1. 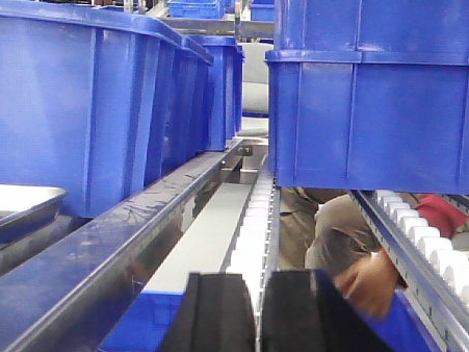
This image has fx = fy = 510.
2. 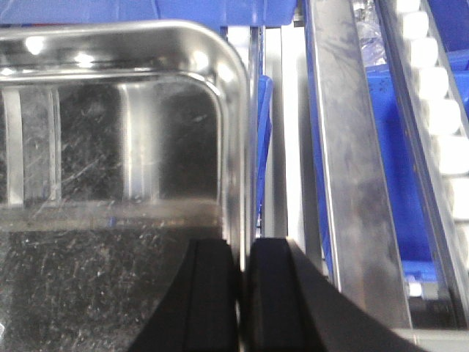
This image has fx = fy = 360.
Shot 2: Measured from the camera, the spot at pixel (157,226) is 180 mm away.
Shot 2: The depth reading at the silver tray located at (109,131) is 194 mm.
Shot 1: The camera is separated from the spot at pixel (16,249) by 377 mm.
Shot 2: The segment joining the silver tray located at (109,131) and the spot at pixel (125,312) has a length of 91 mm.
